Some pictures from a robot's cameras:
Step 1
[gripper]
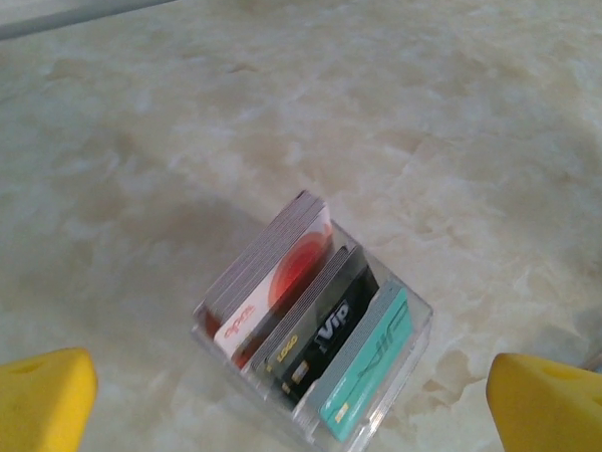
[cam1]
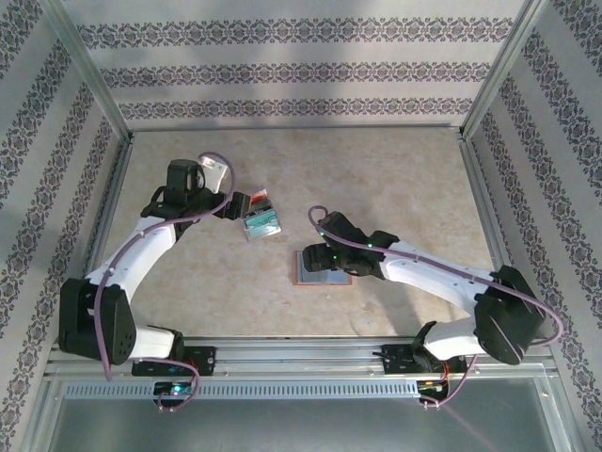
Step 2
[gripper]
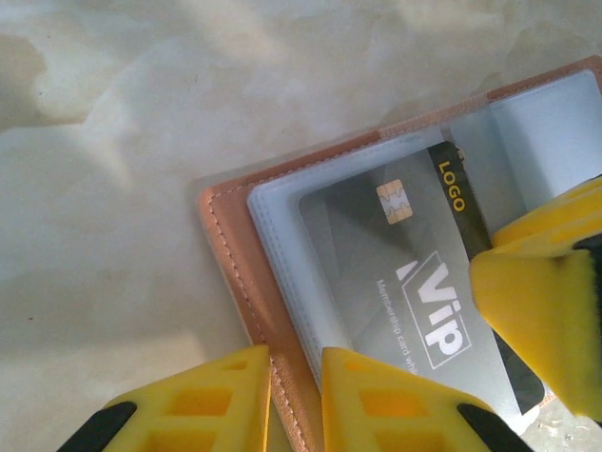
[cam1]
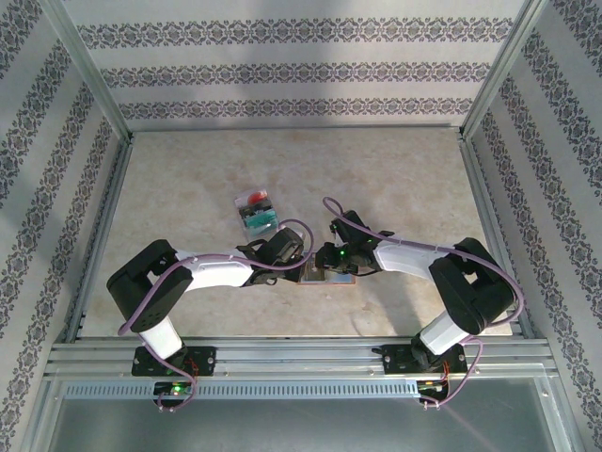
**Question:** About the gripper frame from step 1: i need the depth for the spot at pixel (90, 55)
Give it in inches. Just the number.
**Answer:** 14

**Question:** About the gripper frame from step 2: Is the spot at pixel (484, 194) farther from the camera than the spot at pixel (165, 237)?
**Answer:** Yes

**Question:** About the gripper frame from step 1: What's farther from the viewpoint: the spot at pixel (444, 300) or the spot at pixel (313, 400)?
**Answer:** spot at pixel (444, 300)

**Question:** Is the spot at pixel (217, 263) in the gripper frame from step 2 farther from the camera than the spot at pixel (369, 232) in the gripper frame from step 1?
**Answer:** No

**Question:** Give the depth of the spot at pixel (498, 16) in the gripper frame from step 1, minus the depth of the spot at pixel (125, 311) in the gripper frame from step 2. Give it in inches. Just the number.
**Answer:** 14

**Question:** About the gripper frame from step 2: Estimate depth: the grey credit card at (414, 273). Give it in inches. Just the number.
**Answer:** 4

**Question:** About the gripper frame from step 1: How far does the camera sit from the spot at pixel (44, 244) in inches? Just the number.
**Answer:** 11

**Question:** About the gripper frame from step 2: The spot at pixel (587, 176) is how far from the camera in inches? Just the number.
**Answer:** 5

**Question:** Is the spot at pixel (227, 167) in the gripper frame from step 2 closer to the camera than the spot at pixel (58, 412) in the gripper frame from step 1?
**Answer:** No

